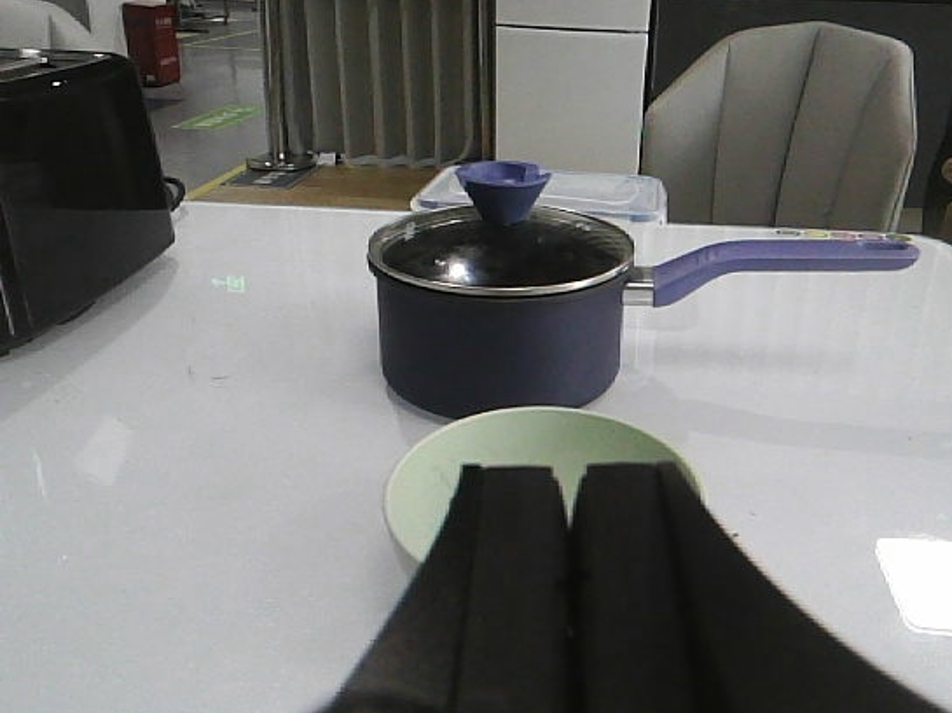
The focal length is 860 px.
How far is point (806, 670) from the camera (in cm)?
7.6
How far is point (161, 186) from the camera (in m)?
0.745
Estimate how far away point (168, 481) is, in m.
0.463
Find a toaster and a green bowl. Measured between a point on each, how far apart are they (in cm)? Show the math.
Toaster: pixel (82, 196), depth ≈ 63.9 cm
Green bowl: pixel (561, 439), depth ≈ 43.2 cm
Difference in the image plane ≈ 38.0 cm
Depth difference = 63.9 - 43.2 = 20.7 cm
Distance = √(difference in the image plane² + depth difference²) = √(38.0² + 20.7²) = 43.3 cm
